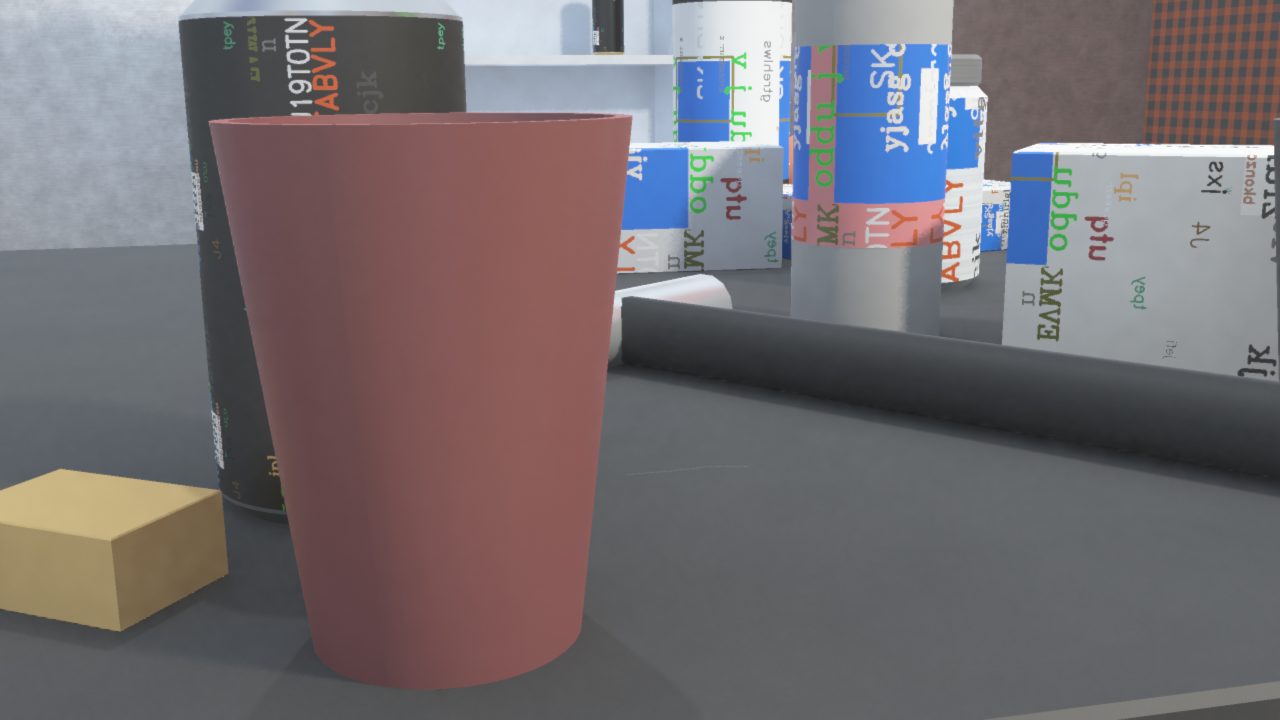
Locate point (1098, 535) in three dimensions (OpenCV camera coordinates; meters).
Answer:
(0.105, 0.040, 0.288)

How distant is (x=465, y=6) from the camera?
2.141 metres

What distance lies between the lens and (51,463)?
1.150ft

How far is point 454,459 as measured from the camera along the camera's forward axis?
20.5 cm

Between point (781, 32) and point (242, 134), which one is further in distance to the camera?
point (781, 32)

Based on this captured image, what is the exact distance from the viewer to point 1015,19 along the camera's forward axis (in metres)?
4.428

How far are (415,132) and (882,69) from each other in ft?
1.017

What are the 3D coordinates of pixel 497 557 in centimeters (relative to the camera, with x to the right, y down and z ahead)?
(-2.4, 3.3, 21.3)

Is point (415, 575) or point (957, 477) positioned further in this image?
point (957, 477)

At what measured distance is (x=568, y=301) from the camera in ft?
0.681

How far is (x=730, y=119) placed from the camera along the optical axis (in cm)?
78.3

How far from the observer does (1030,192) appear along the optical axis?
448mm

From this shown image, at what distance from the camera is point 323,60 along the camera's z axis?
0.272 m

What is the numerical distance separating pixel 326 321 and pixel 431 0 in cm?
12.0

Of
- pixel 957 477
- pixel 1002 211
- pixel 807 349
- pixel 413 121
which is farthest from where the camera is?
pixel 1002 211

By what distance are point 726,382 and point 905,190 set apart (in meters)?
0.106

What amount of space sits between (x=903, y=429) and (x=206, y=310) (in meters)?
0.201
